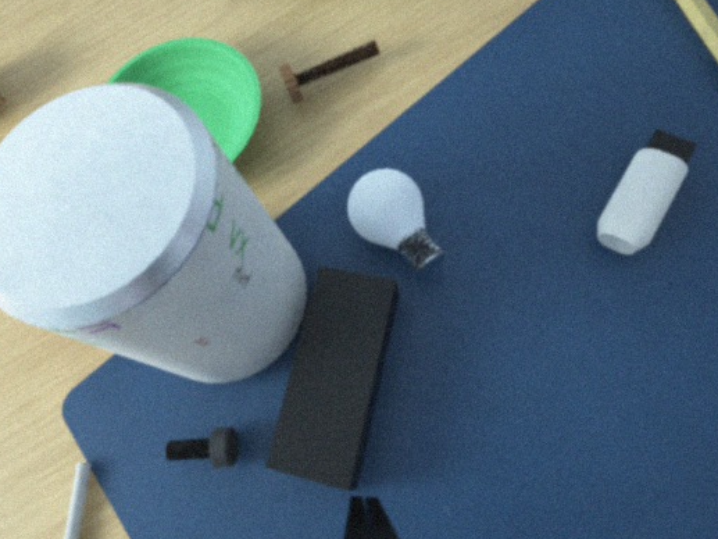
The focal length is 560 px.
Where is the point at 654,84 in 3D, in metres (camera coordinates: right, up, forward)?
(0.131, 0.083, 0.252)

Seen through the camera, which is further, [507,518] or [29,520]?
[29,520]

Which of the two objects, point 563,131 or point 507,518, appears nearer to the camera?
point 507,518

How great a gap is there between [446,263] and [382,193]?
0.143ft

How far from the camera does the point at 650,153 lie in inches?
8.83

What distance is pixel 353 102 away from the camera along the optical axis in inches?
10.78

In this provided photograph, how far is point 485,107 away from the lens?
0.855 ft

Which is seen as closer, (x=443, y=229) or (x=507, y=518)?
(x=507, y=518)

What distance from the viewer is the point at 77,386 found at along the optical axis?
0.245 metres

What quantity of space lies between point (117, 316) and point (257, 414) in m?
0.106

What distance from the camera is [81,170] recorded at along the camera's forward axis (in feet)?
0.483

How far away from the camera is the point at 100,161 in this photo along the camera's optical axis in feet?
0.482

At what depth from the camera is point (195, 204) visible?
139mm

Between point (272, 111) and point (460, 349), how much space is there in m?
0.150

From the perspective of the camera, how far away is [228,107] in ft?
0.916

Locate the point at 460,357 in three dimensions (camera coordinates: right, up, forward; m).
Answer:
(0.040, -0.035, 0.225)

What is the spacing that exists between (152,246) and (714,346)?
20.2 centimetres
